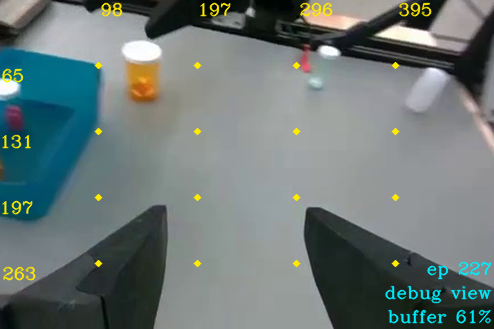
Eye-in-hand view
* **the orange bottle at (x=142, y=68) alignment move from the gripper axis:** Left: 89 millimetres, up: 5 millimetres.
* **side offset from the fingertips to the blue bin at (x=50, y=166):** Left: 147 millimetres.
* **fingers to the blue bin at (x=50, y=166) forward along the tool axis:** 202 millimetres.
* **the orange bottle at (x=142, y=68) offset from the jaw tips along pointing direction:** 366 millimetres.
